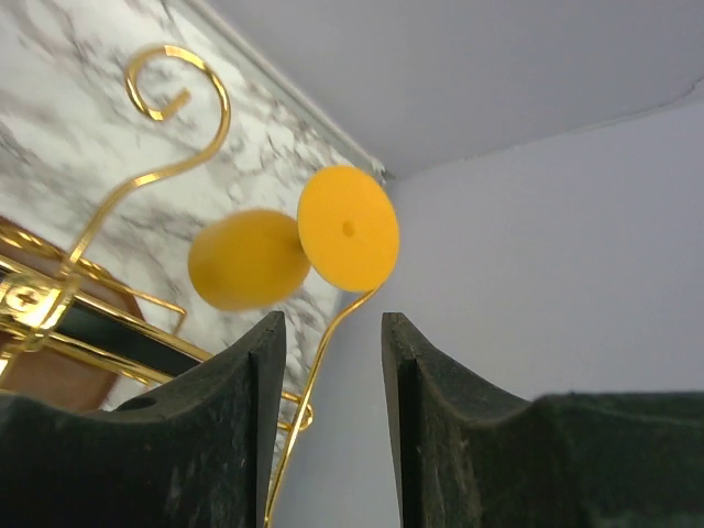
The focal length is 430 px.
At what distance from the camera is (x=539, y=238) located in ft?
1.590

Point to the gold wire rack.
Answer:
(165, 110)

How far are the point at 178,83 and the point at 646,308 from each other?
51.3 cm

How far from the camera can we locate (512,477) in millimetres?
43

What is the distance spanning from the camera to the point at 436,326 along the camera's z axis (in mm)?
527

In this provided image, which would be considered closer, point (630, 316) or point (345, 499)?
point (630, 316)

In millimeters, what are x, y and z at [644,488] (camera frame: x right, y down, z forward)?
(21, 16, 30)

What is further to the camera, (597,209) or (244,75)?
(244,75)

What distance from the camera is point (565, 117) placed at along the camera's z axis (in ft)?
1.643

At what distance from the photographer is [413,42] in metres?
0.470

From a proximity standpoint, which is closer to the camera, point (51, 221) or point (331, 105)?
point (51, 221)

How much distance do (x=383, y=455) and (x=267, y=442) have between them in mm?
419

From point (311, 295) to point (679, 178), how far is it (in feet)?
1.379

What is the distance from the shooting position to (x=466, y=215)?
22.61 inches

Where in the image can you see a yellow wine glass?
[348,228]

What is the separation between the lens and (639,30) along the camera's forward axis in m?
0.389

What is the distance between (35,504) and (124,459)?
0.013m

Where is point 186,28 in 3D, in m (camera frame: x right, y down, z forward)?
(-0.185, -0.263, 0.473)

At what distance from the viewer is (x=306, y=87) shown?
1.894 feet
